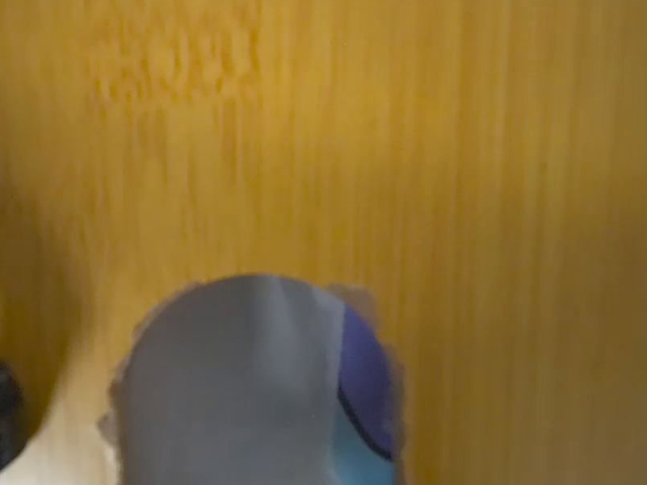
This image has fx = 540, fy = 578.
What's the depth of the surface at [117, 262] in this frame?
It's roughly 3.2 inches from the lens.
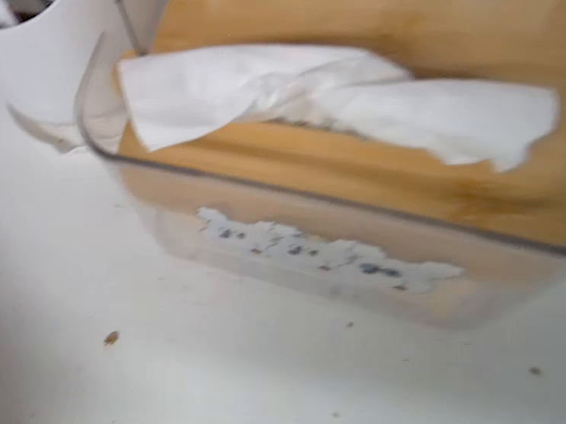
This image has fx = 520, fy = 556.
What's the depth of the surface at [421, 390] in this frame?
It's roughly 10.0 inches from the lens.
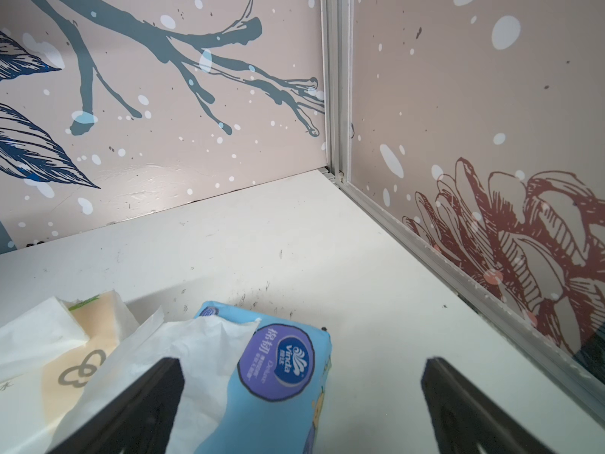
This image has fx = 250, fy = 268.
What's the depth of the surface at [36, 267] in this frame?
It's roughly 13.3 inches from the lens.
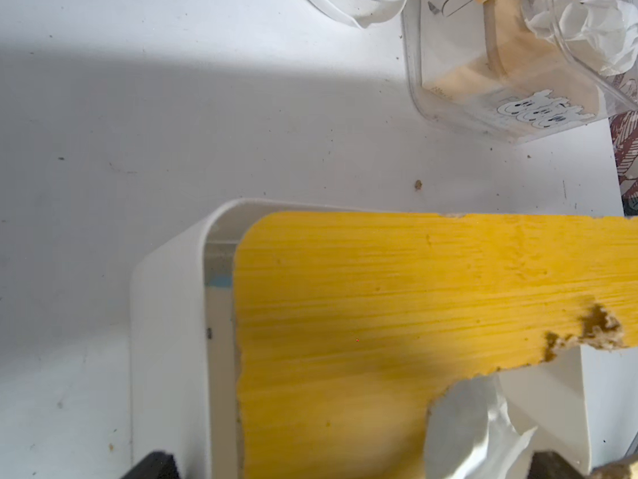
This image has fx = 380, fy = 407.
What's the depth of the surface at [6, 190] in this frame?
It's roughly 5.9 inches from the lens.
